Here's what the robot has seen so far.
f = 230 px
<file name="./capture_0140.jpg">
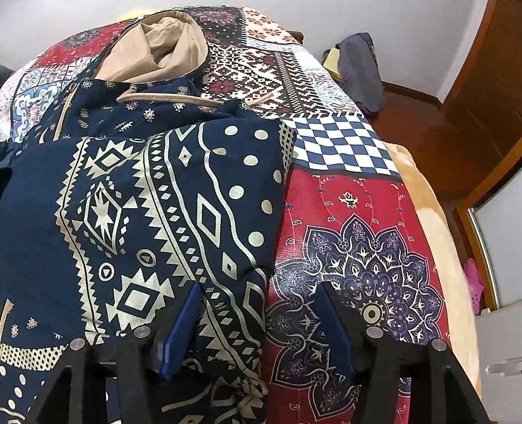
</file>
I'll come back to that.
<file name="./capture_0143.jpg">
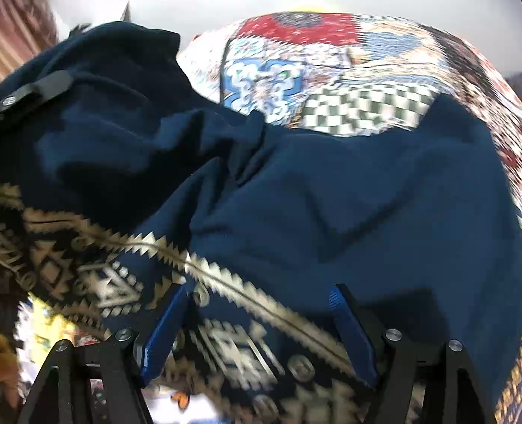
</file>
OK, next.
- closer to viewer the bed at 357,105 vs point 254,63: the bed at 357,105
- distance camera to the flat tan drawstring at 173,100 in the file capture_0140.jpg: 0.151 m
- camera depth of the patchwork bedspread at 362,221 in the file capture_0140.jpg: 0.140 m
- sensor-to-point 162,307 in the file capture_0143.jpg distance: 0.084 m
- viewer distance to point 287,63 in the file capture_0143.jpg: 0.321 m
